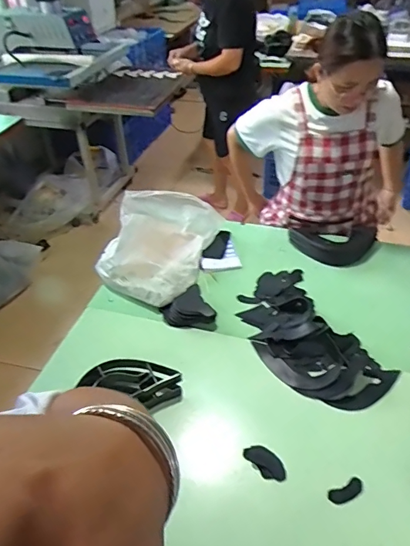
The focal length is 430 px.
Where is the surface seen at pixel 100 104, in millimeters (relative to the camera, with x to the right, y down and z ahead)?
(-454, -733, 1886)

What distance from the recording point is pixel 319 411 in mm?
912

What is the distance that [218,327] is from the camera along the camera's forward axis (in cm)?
112.4

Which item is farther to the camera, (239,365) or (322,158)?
(322,158)

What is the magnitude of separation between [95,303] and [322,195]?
0.76 m

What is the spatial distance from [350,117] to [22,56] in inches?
48.07

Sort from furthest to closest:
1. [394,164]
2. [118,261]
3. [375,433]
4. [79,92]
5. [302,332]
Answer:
[79,92], [394,164], [118,261], [302,332], [375,433]

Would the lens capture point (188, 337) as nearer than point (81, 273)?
Yes

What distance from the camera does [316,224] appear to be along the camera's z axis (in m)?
1.40

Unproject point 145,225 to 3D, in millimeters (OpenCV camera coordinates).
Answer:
(-170, -138, 1245)

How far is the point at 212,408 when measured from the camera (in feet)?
3.03

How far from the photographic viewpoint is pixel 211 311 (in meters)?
1.11

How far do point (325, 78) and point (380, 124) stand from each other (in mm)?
259

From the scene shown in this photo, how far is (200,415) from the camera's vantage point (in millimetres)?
918

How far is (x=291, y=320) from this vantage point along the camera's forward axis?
112.6 cm

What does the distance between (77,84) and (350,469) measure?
1.86m

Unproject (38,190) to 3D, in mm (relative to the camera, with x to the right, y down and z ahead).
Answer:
(-807, -400, 2097)

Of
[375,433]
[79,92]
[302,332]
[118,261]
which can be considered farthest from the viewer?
[79,92]

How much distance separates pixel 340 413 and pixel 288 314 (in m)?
0.30

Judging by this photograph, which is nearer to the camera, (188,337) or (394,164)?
(188,337)

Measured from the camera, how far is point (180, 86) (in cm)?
220.4

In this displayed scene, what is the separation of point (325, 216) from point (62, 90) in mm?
1218

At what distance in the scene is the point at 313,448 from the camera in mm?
859
